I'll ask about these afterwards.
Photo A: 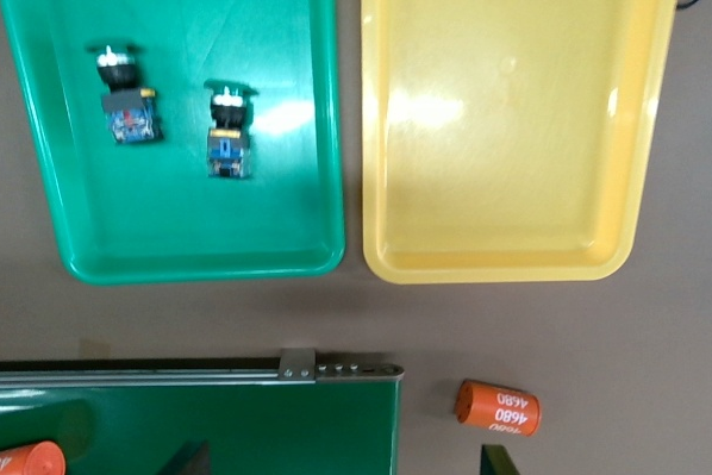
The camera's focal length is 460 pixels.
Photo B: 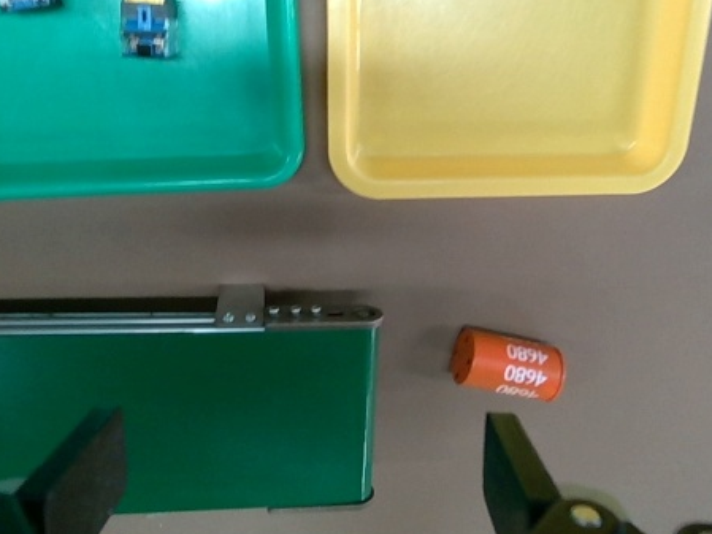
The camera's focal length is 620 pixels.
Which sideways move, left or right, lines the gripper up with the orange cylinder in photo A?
right

